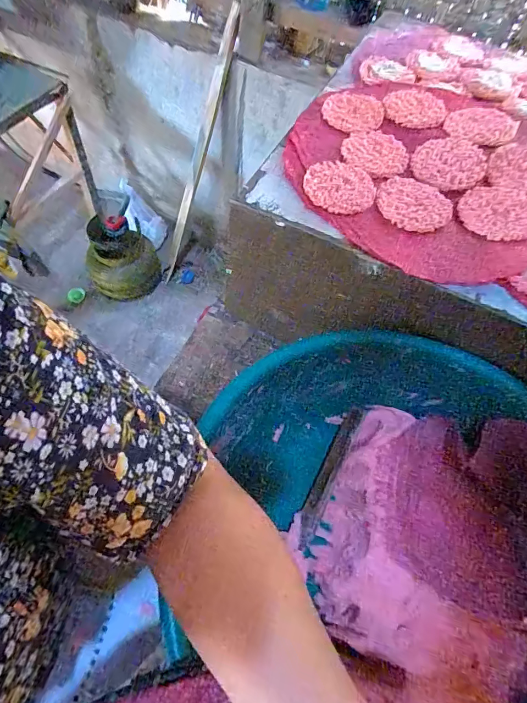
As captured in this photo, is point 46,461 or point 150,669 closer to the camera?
point 46,461

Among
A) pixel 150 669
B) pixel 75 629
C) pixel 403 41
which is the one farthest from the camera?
pixel 403 41

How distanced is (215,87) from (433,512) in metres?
1.170

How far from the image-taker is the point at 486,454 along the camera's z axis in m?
0.449

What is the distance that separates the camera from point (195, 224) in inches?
60.11

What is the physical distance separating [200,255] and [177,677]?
147.6 centimetres

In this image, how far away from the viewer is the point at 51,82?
1.077 meters

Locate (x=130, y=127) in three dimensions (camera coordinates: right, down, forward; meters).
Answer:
(-0.494, -0.829, 1.318)

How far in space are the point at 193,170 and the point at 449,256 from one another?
115.5 cm

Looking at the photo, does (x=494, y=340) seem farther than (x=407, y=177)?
No

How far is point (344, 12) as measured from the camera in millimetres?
901

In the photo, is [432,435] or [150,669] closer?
[150,669]

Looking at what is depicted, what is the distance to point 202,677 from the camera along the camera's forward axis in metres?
0.283

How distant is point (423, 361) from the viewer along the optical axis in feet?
1.535

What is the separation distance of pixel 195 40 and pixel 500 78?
0.879 m

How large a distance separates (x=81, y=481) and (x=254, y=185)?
0.348 m

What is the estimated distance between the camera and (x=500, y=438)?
44.8cm

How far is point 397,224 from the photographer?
0.425 m

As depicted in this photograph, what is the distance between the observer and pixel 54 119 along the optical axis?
3.989 feet

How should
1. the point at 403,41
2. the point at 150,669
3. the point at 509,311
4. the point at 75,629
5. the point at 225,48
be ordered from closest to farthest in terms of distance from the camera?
the point at 150,669, the point at 509,311, the point at 75,629, the point at 403,41, the point at 225,48

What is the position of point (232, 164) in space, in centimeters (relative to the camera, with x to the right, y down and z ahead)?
(-10.6, -62.6, 122.8)

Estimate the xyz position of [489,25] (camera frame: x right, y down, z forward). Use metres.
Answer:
(0.497, -0.725, 0.834)

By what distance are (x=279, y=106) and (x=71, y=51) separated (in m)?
0.784
